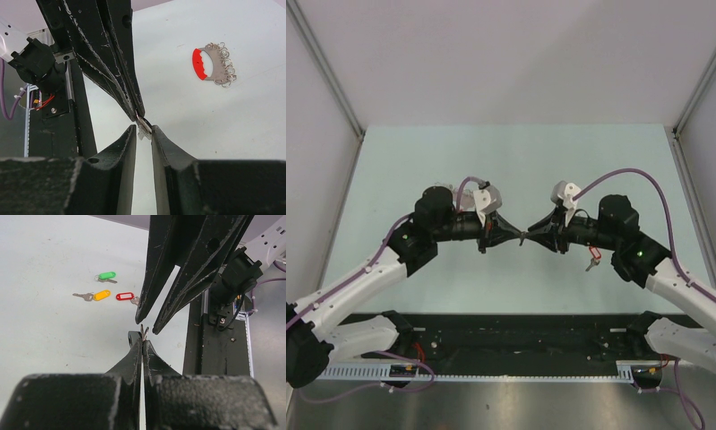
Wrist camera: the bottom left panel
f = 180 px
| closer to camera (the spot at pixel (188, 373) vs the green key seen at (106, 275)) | the spot at pixel (188, 373) |
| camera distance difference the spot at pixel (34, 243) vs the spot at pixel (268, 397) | 13 cm |
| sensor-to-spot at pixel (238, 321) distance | 47 cm |
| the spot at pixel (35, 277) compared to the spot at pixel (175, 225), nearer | the spot at pixel (175, 225) |
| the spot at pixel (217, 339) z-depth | 44 cm |
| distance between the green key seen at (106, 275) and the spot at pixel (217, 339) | 34 cm |
